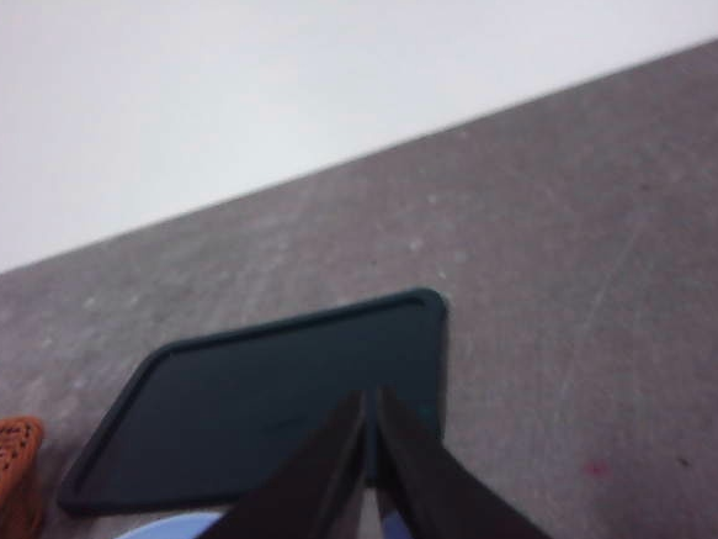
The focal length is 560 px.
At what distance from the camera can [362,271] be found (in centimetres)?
49.1

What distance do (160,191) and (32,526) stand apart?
0.539m

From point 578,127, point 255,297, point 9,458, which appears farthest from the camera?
point 578,127

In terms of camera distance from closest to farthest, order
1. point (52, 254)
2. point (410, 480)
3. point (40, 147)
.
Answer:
point (410, 480) → point (40, 147) → point (52, 254)

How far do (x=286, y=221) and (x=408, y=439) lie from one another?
1.887ft

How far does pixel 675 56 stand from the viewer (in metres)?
0.643

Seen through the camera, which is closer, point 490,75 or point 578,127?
point 578,127

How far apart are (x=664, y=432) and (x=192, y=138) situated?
2.210ft

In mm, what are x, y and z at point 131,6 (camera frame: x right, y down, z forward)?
(-273, -315, 677)

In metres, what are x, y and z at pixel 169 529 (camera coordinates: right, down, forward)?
(-0.099, 0.136, 0.294)

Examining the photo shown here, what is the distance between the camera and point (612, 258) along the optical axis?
1.256 feet

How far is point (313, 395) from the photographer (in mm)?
367

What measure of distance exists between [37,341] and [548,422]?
0.571 metres

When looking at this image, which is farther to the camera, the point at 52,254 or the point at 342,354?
the point at 52,254

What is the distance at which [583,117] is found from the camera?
59.4 cm

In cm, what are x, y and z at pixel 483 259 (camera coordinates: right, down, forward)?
(9.8, -0.8, 43.9)

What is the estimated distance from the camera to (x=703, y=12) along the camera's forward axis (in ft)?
2.068

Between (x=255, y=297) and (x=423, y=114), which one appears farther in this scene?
(x=423, y=114)

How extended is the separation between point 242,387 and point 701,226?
0.338 metres

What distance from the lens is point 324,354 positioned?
40.1cm

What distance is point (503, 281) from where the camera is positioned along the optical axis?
1.330 ft

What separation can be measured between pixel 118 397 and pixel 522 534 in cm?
44.0

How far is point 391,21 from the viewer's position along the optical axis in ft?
2.175
